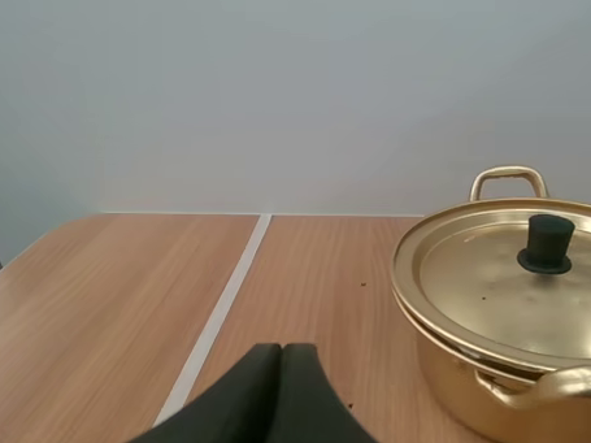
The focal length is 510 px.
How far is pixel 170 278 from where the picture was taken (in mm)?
426

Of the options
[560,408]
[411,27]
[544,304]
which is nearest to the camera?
[560,408]

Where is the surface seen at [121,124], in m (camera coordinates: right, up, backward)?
(-0.163, 0.092, -0.495)

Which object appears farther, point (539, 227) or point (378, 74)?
point (378, 74)

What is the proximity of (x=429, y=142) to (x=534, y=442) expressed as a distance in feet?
0.914

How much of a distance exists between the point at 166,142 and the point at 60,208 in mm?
155

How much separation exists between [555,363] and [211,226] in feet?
1.186

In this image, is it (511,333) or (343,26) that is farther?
(343,26)

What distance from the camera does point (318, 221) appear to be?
49.3 cm

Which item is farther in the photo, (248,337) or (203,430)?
(248,337)

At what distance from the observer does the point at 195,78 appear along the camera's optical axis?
458 millimetres

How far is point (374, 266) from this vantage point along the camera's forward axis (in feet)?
1.352

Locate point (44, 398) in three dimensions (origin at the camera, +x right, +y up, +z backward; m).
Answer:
(-0.153, -0.108, -0.316)

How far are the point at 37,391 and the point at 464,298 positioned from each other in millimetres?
266

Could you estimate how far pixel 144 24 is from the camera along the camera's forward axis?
1.450 ft

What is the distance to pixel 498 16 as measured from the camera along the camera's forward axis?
38.6 cm

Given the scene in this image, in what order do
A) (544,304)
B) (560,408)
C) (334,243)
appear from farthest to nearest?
(334,243)
(544,304)
(560,408)

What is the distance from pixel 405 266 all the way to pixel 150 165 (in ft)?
1.056

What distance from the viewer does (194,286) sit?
0.413 meters

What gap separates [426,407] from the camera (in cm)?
27.8

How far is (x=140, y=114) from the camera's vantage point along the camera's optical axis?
48.6 cm

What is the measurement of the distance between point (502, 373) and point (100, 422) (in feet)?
0.734

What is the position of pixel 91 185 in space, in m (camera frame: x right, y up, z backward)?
(-0.208, 0.037, -0.537)
